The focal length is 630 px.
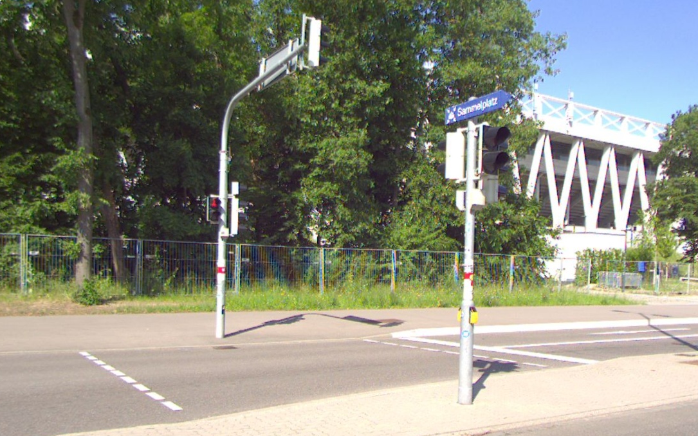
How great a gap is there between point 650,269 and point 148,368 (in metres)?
44.6

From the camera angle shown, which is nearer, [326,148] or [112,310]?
[112,310]

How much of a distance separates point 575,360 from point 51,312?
12637 mm

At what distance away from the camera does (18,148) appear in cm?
2125

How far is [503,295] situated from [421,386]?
18.4 meters

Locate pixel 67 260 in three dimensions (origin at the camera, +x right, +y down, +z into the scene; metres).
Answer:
(-9.82, 1.41, 21.79)

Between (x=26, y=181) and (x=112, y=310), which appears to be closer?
(x=112, y=310)

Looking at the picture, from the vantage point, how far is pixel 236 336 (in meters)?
14.1

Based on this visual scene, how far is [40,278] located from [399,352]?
1311cm

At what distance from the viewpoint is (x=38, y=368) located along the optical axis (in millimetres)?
9107

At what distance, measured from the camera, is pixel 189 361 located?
10.3m

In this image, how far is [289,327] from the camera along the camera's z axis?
15.8 m

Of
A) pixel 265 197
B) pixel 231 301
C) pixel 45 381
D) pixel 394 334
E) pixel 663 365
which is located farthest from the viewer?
pixel 265 197

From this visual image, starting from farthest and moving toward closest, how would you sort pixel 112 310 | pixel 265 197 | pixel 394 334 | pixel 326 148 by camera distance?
pixel 265 197
pixel 326 148
pixel 112 310
pixel 394 334

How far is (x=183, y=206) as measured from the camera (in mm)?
24990

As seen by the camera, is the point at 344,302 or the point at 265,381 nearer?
the point at 265,381

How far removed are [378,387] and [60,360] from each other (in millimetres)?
5497

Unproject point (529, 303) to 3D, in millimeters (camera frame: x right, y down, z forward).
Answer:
(6966, 3167, 24468)

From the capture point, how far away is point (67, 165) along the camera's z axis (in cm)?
1803

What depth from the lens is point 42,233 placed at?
20225 mm

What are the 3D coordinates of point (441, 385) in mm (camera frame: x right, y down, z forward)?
(1200, 2089, 8092)

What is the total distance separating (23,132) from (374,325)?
13.9 m

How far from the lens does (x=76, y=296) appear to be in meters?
17.8
